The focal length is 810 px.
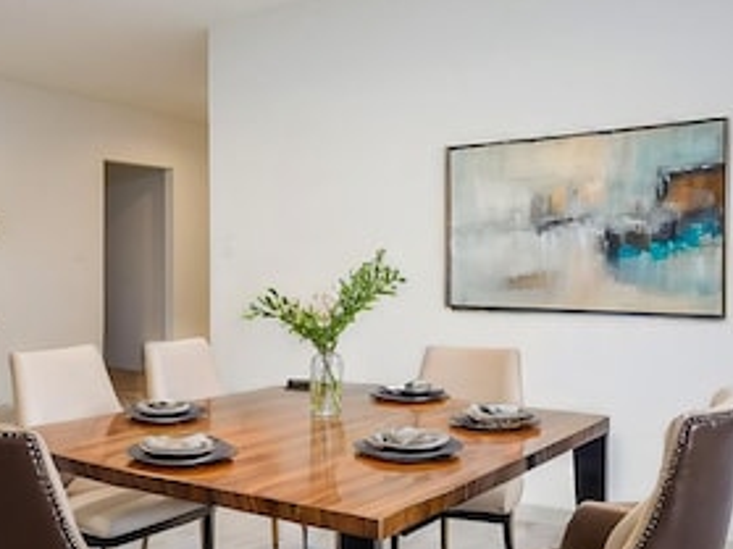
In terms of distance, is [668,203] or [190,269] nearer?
[668,203]

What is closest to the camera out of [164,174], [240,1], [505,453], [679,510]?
[679,510]

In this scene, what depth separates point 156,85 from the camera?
651 cm

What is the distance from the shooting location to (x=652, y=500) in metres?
1.55

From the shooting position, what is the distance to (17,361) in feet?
8.45

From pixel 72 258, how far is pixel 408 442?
541cm

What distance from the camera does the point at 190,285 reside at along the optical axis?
8008 mm

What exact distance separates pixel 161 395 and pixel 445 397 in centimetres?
104

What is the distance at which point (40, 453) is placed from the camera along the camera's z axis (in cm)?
131

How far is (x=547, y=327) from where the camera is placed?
12.9 feet

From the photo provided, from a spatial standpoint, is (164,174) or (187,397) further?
(164,174)

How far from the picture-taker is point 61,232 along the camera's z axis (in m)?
6.58

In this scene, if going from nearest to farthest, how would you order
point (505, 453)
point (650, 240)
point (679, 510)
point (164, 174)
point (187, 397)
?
1. point (679, 510)
2. point (505, 453)
3. point (187, 397)
4. point (650, 240)
5. point (164, 174)

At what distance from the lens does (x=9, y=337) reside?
6.13m

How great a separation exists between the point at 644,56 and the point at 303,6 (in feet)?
6.20

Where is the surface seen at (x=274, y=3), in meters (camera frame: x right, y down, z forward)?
(-0.55, -1.56, 4.67)

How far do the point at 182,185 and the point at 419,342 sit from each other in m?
4.43

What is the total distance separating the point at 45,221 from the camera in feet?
21.1

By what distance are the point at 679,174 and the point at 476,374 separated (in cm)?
126

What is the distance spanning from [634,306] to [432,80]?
1.48 metres

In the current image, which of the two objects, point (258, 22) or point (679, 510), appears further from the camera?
point (258, 22)

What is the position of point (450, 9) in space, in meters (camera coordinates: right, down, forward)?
(0.39, -1.32, 4.17)

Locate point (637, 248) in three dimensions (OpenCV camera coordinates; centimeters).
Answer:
(112, -11, 370)
